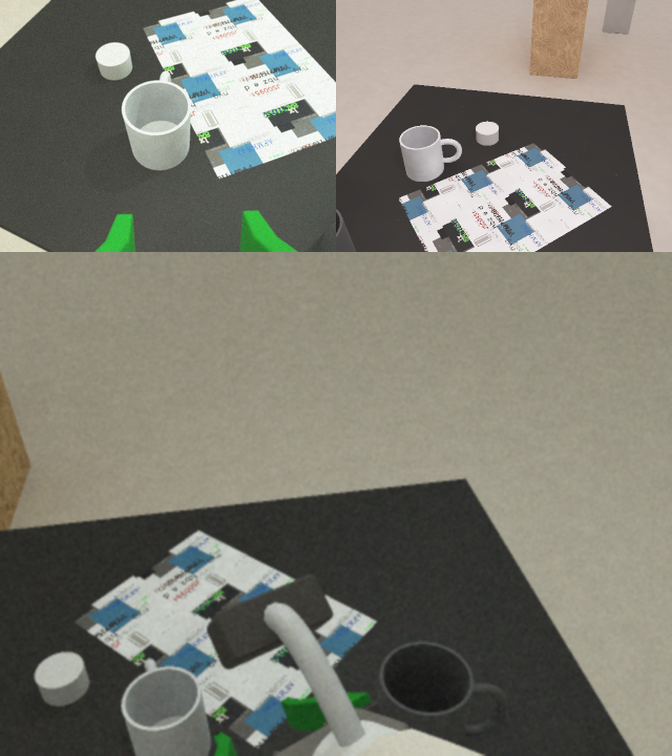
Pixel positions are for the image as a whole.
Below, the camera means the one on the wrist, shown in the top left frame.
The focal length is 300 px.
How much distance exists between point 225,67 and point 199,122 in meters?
0.105

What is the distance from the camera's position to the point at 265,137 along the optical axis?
0.372m

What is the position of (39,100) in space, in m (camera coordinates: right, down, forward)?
(-0.180, -0.036, 0.420)

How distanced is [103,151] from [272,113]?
22.1 cm

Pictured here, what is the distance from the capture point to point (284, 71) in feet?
1.423

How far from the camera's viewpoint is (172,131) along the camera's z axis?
0.292m

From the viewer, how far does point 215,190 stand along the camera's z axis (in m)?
0.336

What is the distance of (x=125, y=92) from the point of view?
0.423 metres

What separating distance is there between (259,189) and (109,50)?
0.274m

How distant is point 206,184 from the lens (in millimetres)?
341

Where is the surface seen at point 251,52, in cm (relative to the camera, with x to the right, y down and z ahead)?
(12.5, -11.0, 45.8)

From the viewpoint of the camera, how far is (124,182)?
346 millimetres

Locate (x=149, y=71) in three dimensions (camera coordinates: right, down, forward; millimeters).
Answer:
(-27, -80, 444)

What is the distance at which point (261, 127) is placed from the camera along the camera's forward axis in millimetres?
381

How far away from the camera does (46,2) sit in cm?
159.9

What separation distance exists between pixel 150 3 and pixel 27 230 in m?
0.414

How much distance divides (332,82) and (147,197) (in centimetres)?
29.5
